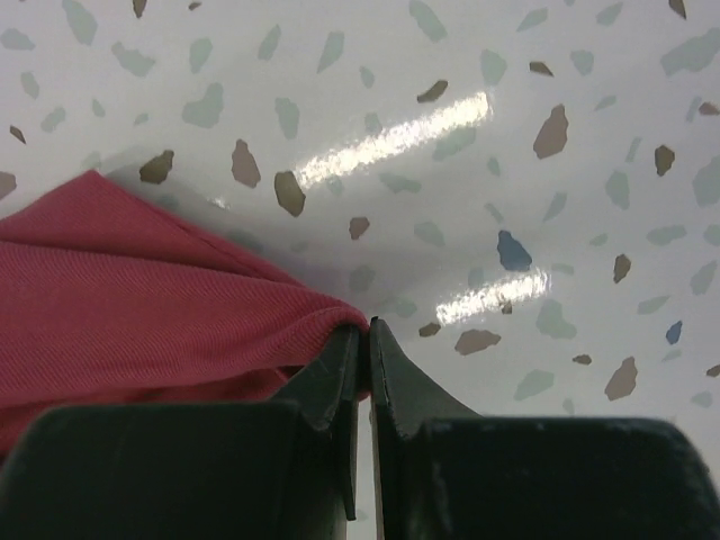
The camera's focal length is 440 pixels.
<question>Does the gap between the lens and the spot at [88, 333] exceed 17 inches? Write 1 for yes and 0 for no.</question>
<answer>0</answer>
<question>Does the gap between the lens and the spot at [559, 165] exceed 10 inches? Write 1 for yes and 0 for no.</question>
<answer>0</answer>
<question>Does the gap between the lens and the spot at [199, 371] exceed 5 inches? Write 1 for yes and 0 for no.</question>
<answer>1</answer>
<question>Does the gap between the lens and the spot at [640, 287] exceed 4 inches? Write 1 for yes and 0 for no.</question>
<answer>1</answer>
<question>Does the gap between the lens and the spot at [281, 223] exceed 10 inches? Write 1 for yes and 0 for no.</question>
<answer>0</answer>
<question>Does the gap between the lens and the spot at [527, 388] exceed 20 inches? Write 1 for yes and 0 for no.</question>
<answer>0</answer>
